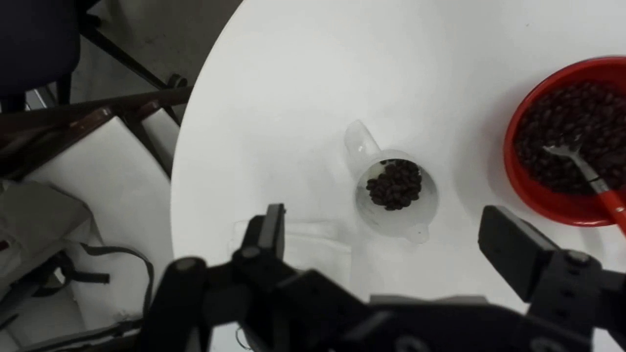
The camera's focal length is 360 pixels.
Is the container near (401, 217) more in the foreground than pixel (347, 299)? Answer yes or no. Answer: No.
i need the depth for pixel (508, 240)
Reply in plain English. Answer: Looking through the camera, pixel (508, 240) is about 13.9 cm away.
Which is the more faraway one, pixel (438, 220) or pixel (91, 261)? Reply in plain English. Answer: From the camera's viewpoint, the farther of pixel (438, 220) and pixel (91, 261) is pixel (91, 261).
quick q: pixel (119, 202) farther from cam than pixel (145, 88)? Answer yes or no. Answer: No.
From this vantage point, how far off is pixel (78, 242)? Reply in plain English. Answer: Relative to the camera, pixel (78, 242) sits at a depth of 74.1 cm.
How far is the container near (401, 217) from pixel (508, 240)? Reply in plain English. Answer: The actual distance between the container near (401, 217) and pixel (508, 240) is close to 30.5 cm.
